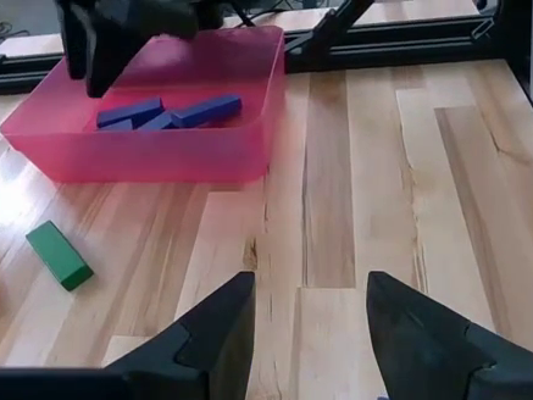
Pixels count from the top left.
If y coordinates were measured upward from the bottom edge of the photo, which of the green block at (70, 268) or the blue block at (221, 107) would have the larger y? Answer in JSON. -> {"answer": "the blue block"}
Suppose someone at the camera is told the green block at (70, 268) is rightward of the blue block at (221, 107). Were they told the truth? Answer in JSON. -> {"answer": "no"}
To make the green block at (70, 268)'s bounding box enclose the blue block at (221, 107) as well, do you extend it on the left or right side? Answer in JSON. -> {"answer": "right"}
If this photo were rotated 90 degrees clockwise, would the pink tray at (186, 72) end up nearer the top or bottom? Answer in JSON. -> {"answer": "top"}
